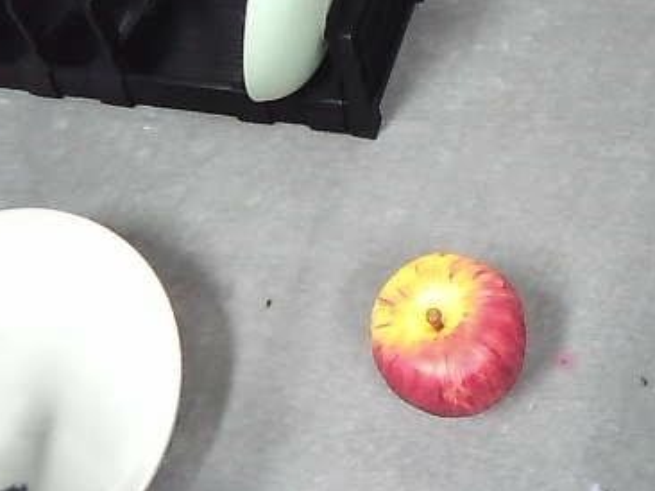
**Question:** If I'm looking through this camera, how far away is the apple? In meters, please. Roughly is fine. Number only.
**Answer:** 0.35

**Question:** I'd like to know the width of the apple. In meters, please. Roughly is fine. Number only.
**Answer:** 0.07

